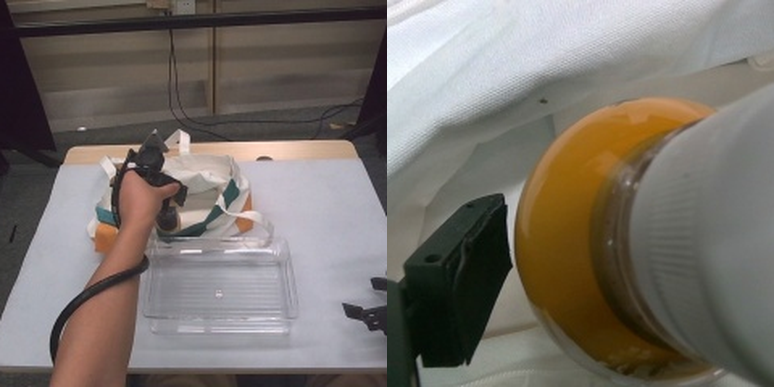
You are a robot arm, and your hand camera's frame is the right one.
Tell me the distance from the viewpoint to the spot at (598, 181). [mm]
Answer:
80 mm.
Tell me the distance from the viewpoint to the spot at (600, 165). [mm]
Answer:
81 mm.
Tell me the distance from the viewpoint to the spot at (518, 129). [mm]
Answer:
194 mm.
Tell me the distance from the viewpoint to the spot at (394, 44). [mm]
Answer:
159 mm.
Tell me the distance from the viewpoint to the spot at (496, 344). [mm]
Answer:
155 mm.
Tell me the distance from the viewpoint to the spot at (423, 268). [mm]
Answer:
73 mm.
